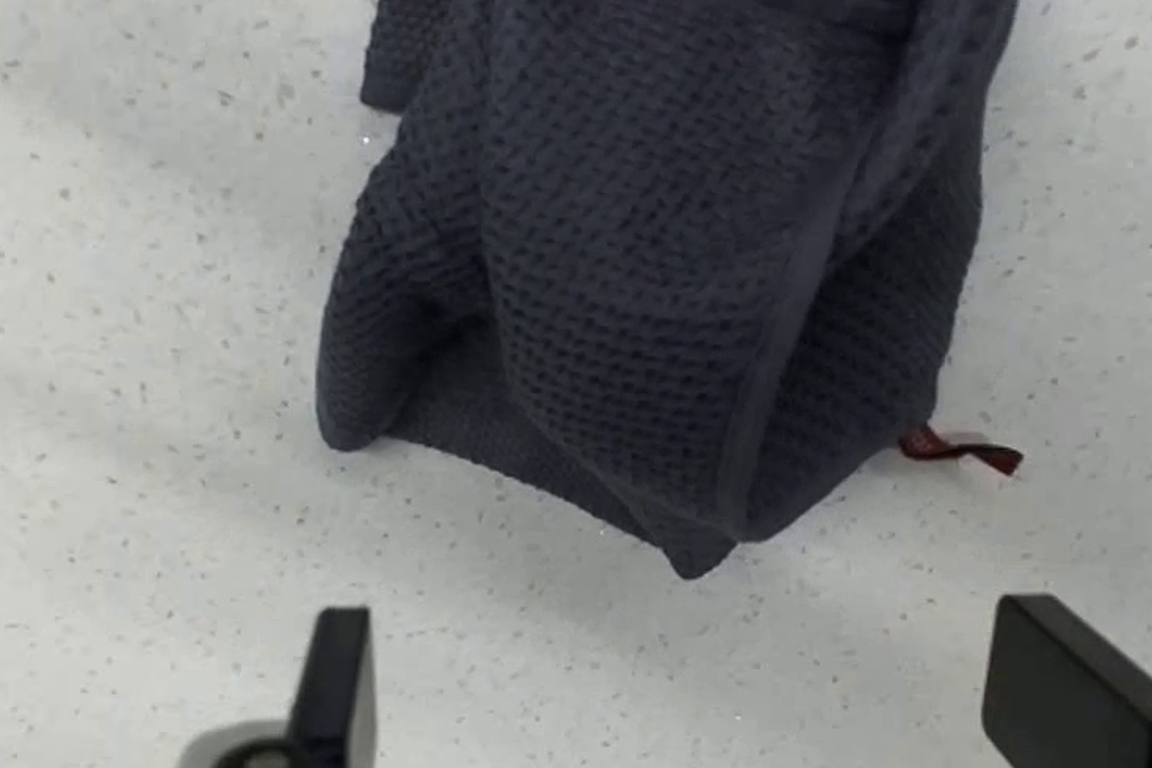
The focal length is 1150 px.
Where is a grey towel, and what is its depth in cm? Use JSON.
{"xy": [690, 251], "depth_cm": 22.7}
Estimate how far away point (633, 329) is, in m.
0.230
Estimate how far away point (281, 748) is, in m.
0.118
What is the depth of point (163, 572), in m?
0.360
